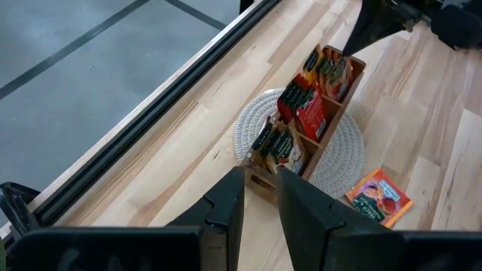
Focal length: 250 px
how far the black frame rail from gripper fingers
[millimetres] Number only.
309
